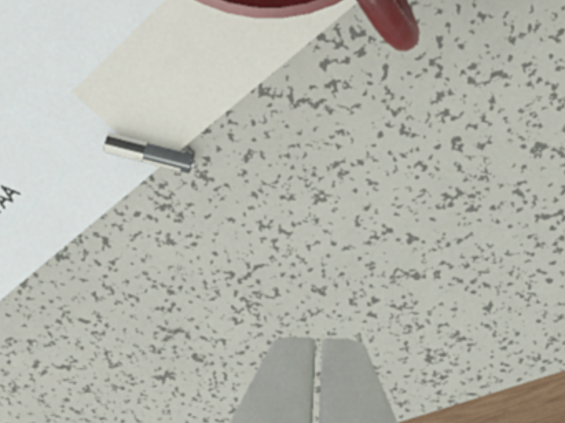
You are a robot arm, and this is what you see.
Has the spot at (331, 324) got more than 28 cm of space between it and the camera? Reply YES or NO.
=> YES
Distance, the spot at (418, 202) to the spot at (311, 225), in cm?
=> 6 cm
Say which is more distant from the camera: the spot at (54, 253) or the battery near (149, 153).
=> the spot at (54, 253)
